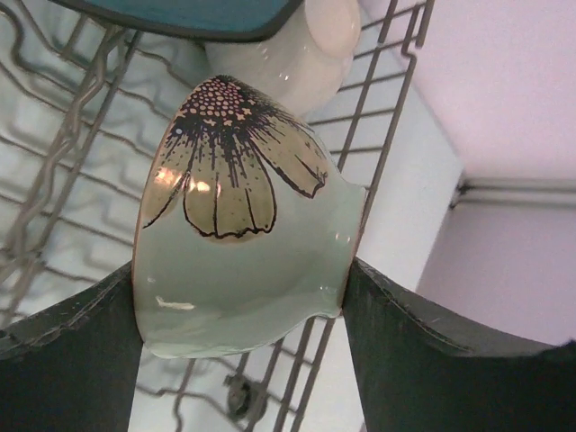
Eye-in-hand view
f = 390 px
Query: The pale green bowl or the dish rack, which one's closer? Tell me briefly.
Result: The pale green bowl, it seems.
Query: Before I do anything, I need to know how wide the pale green bowl is. Roughly is fine. Tell me briefly.
Result: Close to 71mm.
Query: Please estimate how far the dish rack located at (34, 94) lies from the pale green bowl located at (247, 238). Roughly is fine. Tell me briefly.
Result: Roughly 173mm.
